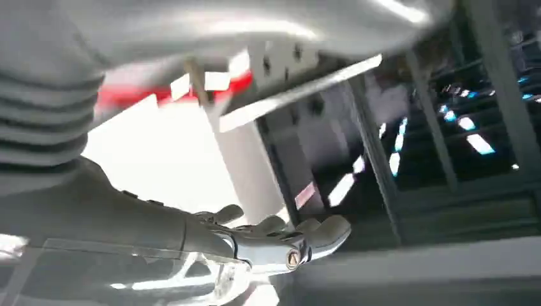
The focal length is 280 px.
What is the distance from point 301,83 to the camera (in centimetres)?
81.1

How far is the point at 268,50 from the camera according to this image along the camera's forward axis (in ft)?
2.776
